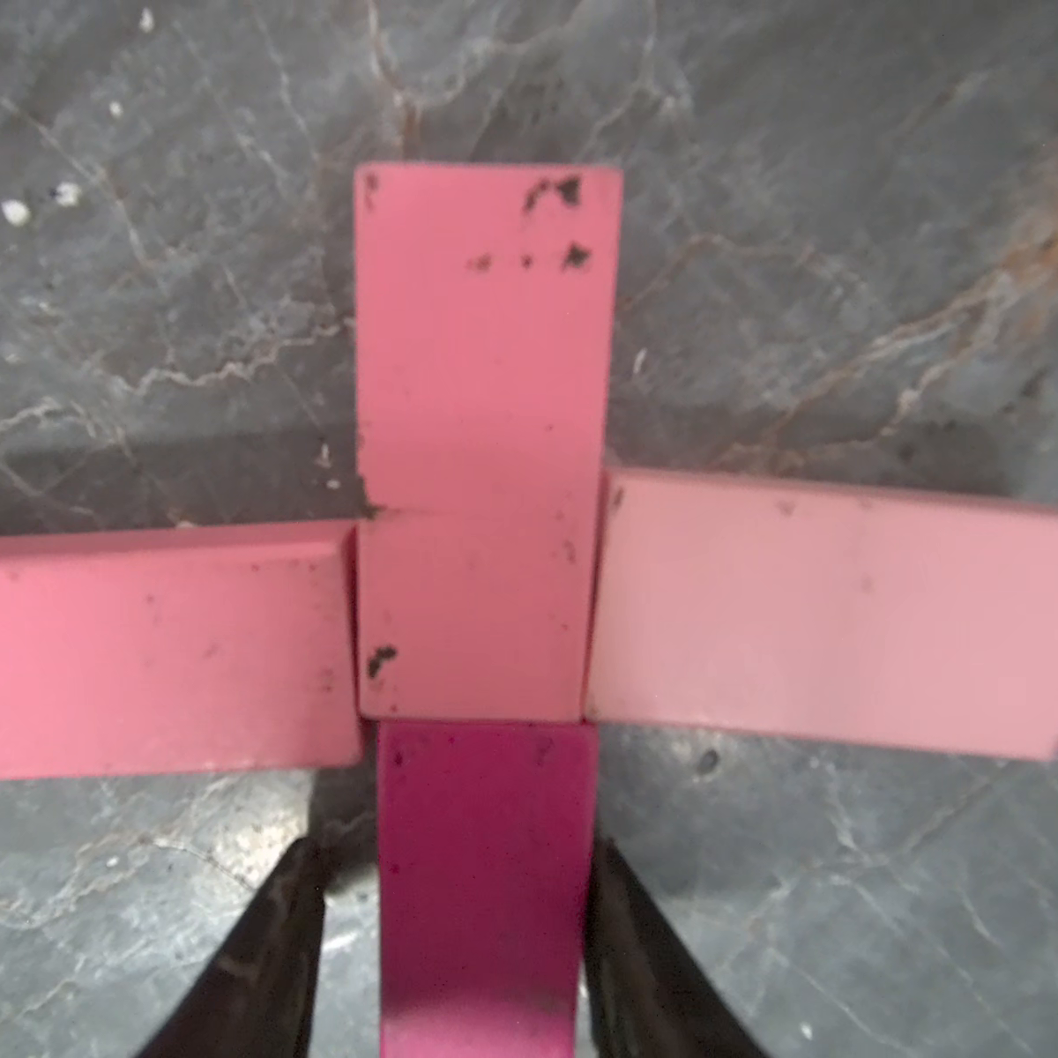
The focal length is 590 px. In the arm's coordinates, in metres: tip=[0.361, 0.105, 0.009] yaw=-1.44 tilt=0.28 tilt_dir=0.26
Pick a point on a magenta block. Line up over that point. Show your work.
Magenta block: pixel (483, 872)
Where the gripper would land: (463, 868)
Offset right in the image: about 0.002 m
Offset up in the image: about 0.011 m
Image right, in the arm's axes = (cos(yaw), sin(yaw)) = (cos(-1.44), sin(-1.44)) = (0.130, -0.991)
Image up, in the arm's axes = (-sin(yaw), cos(yaw)) = (0.991, 0.130)
Move = offset right * image right + offset up * image up = 0.002 * (0.130, -0.991) + 0.011 * (0.991, 0.130) = (0.011, -0.001) m
Goal = tip + move = (0.361, 0.105) + (0.011, -0.001) = (0.372, 0.104) m
Distance to move = sqrt(0.011^2 + (-0.001)^2) = 0.011 m
Lined up before moving (within 0.02 m)? 0.011 < 0.02, so yes
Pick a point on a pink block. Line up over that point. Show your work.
Pink block: pixel (483, 368)
Where the gripper would land: (463, 868)
Offset right in the image: about 0.002 m
Offset up in the image: about 0.071 m
Image right, in the arm's axes = (cos(yaw), sin(yaw)) = (cos(-1.44), sin(-1.44)) = (0.130, -0.991)
Image up, in the arm's axes = (-sin(yaw), cos(yaw)) = (0.991, 0.130)
Move = offset right * image right + offset up * image up = 0.002 * (0.130, -0.991) + 0.071 * (0.991, 0.130) = (0.071, 0.007) m
Goal = tip + move = (0.361, 0.105) + (0.071, 0.007) = (0.432, 0.112) m
Distance to move = sqrt(0.071^2 + 0.007^2) = 0.071 m
Lined up before moving (within 0.02 m)? 0.071 >= 0.02, so no
